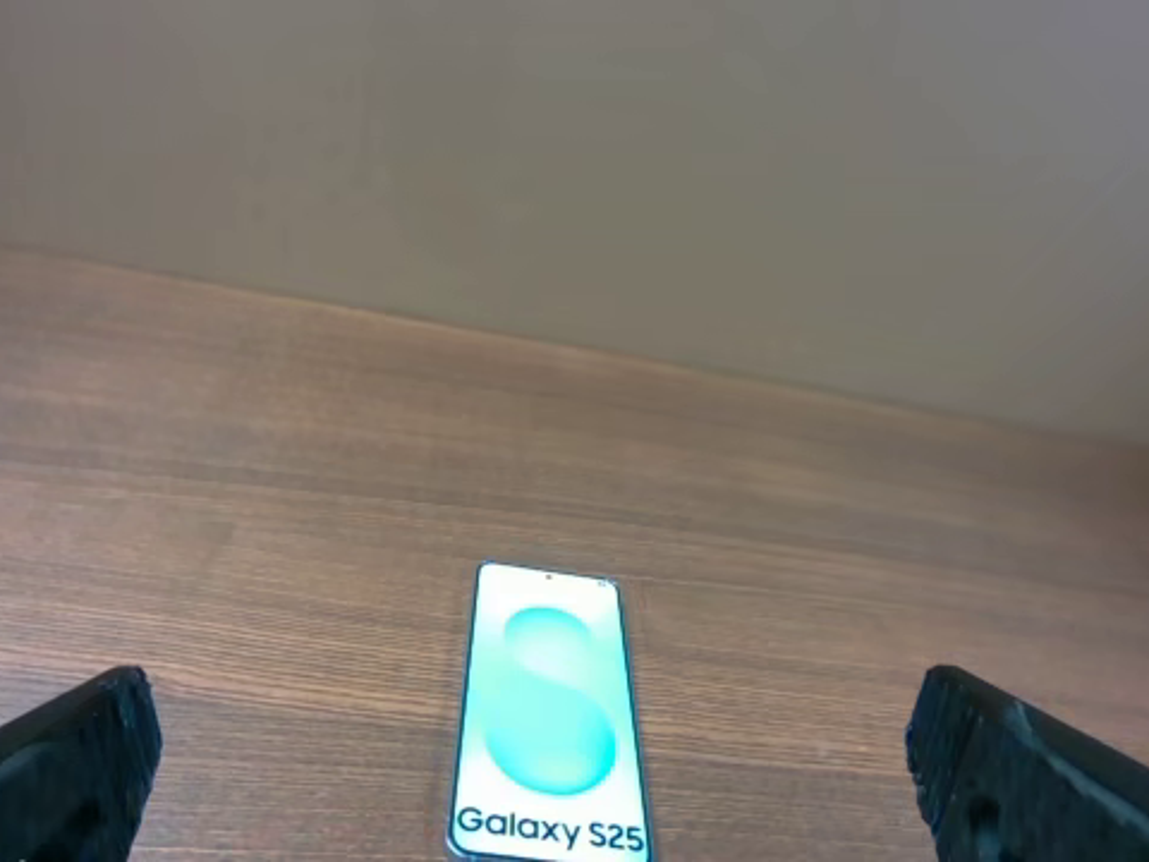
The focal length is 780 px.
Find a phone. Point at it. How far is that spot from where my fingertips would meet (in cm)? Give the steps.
Where the fingertips would meet: pixel (532, 707), depth: about 9.5 cm
Phone: pixel (551, 805), depth: about 26.7 cm
Forward = object depth - fingertip depth = 26.7 - 9.5 = 17.2 cm
Right of the fingertips: about 0.5 cm
Down from the fingertips: about 9.5 cm
Total distance = sqrt(forward^2 + right^2 + down^2) = sqrt(17.2^2 + 0.5^2 + 9.5^2) = 19.7 cm
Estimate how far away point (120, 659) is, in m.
0.289
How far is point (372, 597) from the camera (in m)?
0.344
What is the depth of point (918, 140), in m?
0.566
